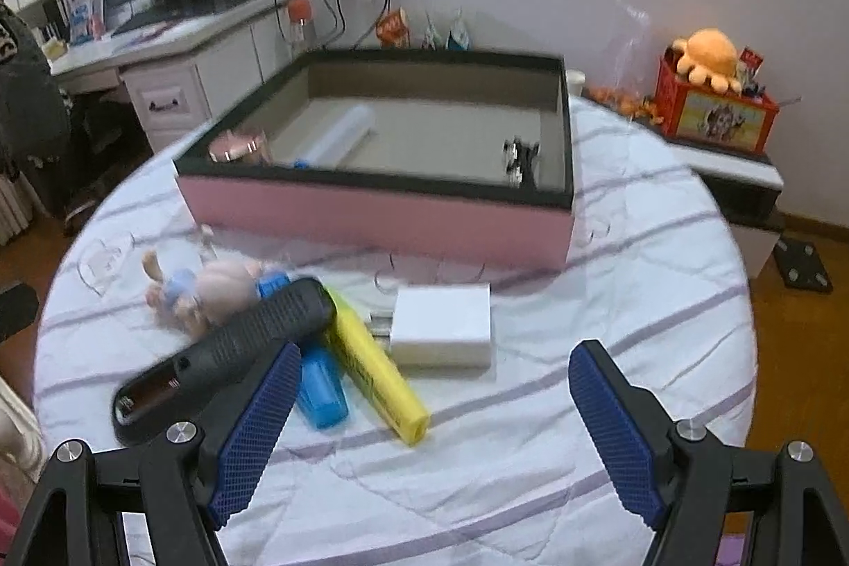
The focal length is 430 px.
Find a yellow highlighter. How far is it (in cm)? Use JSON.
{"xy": [379, 371], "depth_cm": 19.0}
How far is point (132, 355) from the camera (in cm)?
21.3
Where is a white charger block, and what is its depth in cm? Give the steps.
Position in the image: (441, 326)
Edges: (391, 328), (491, 328)
Span in pixels = 491 − 391 = 100 px
Physical span ≈ 4.9 cm
Distance from the camera = focal length × physical span ÷ span in pixels = 430 × 4.9 ÷ 100 = 21.1 cm
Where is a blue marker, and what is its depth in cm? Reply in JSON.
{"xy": [320, 388], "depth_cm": 19.1}
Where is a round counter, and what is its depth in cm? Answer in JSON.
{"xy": [509, 489], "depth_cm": 15.9}
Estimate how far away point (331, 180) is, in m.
0.252
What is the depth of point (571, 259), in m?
0.262
